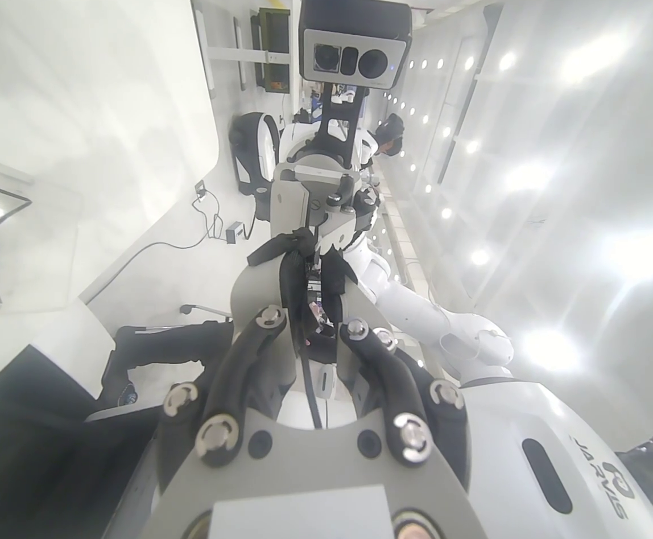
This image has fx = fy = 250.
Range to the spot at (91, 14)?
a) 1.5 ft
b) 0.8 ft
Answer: b) 0.8 ft
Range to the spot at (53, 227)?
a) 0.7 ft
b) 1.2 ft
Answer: a) 0.7 ft
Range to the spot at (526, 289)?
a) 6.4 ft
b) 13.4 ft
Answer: b) 13.4 ft
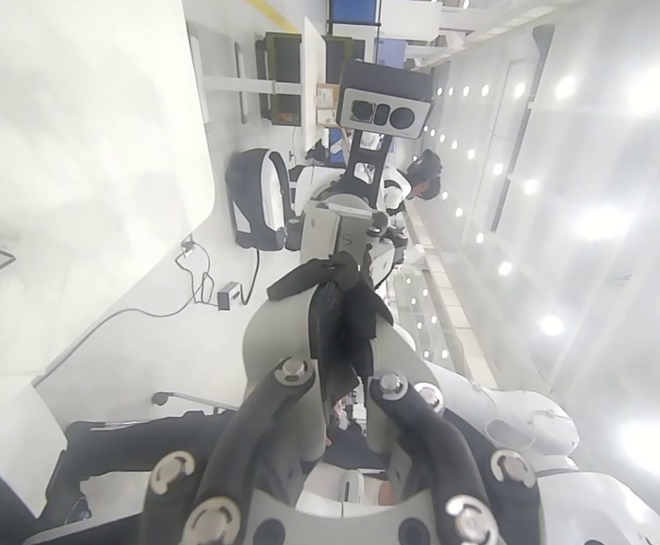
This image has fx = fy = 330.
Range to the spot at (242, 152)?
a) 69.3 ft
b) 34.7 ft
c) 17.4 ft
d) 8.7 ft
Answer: d) 8.7 ft
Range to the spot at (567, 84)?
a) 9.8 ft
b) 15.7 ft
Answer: b) 15.7 ft
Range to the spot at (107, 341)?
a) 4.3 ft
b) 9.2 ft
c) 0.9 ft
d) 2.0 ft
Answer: a) 4.3 ft
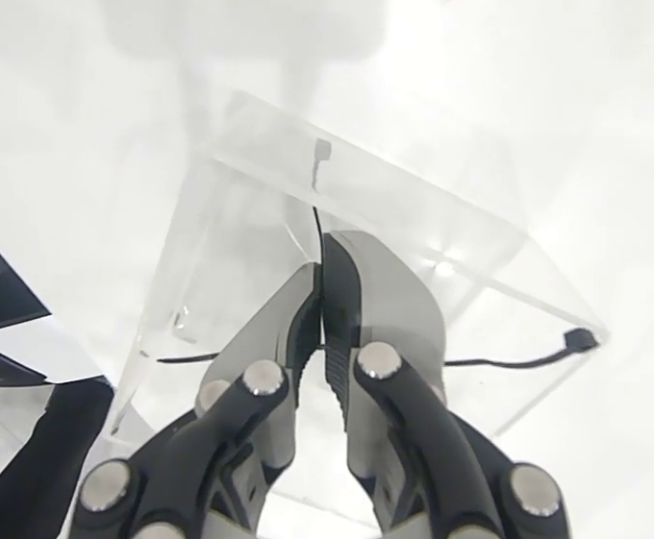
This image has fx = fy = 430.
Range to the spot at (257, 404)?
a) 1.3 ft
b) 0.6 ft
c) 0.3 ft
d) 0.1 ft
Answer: c) 0.3 ft
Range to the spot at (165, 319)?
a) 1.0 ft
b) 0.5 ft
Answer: b) 0.5 ft
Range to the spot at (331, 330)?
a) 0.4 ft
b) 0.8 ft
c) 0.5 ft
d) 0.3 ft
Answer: a) 0.4 ft
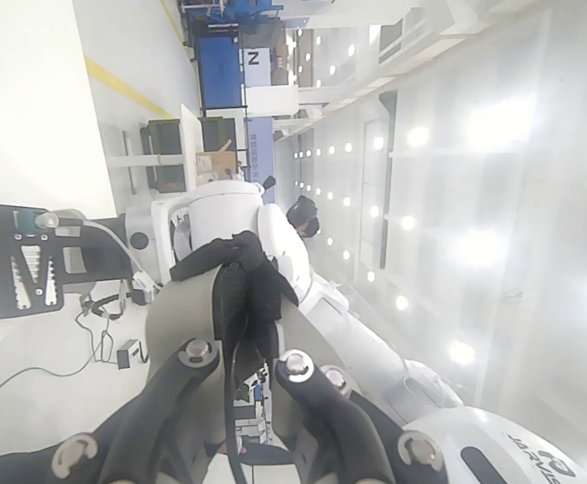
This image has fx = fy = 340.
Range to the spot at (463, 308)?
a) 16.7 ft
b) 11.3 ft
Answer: a) 16.7 ft
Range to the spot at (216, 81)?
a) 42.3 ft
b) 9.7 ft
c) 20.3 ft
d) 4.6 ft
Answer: c) 20.3 ft
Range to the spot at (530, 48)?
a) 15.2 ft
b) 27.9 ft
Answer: a) 15.2 ft
